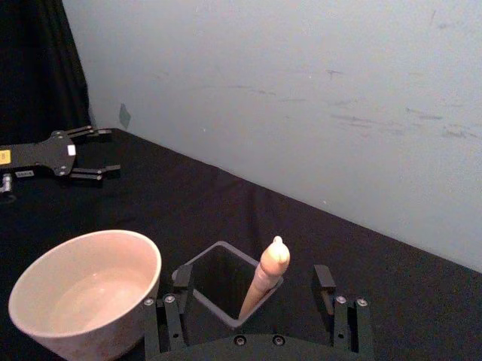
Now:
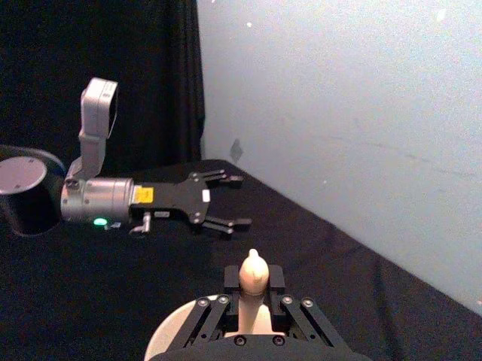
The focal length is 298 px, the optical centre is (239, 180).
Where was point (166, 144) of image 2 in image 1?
[47, 121]
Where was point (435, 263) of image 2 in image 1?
[294, 181]
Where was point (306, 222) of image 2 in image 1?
[192, 171]
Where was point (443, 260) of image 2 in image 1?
[298, 177]
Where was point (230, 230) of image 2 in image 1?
[99, 177]
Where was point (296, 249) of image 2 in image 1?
[181, 193]
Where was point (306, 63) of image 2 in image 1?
[168, 16]
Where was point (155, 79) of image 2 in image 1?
[16, 46]
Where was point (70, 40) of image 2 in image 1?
out of view
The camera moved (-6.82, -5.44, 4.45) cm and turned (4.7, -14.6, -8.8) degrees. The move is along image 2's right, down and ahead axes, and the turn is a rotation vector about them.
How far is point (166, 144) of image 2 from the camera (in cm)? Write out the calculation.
In image 1: (47, 121)
Lens distortion: small
Without the rotation = (47, 121) rotated by (-4.7, 14.6, 8.8) degrees = (150, 132)
Disparity in x = 150 - 166 = -16 px
Pixels from centre = 150 - 239 = -89 px
Depth = (focal length × move right - pixels from centre × move ahead) / disparity = (298 × (-6.82) - (-89) × 4.45) / (-16) = (-2032.36 - (-396.05)) / (-16) = -1636.31 / (-16) = 102.3 cm
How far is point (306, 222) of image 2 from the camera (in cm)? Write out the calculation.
In image 1: (192, 171)
Lens distortion: small
Without the rotation = (192, 171) rotated by (-4.7, 14.6, 8.8) degrees = (268, 194)
Disparity in x = 268 - 306 = -38 px
Pixels from centre = 268 - 239 = 29 px
Depth = (focal length × move right - pixels from centre × move ahead) / disparity = (298 × (-6.82) - 29 × 4.45) / (-38) = (-2032.36 - 129.05) / (-38) = -2161.41 / (-38) = 56.9 cm
